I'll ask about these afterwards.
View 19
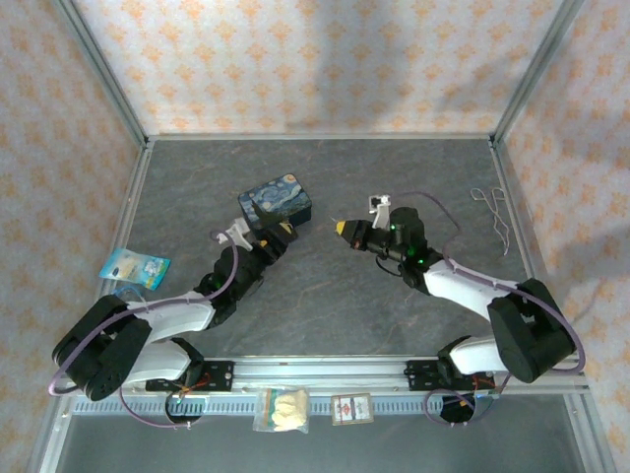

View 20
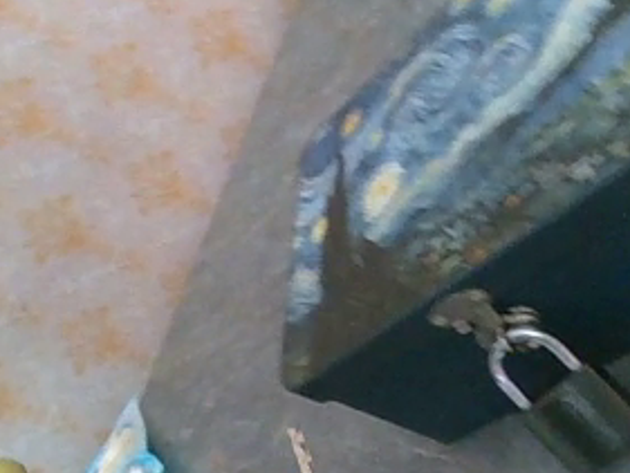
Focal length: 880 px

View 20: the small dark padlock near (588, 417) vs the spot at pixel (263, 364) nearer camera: The small dark padlock near (588, 417)
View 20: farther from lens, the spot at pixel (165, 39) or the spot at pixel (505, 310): The spot at pixel (165, 39)
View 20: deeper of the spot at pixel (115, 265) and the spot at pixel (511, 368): The spot at pixel (115, 265)
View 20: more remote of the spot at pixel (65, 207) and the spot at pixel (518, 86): The spot at pixel (65, 207)
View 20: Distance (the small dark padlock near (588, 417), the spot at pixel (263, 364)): 28.1 cm
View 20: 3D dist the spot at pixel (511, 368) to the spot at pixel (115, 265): 52.8 cm
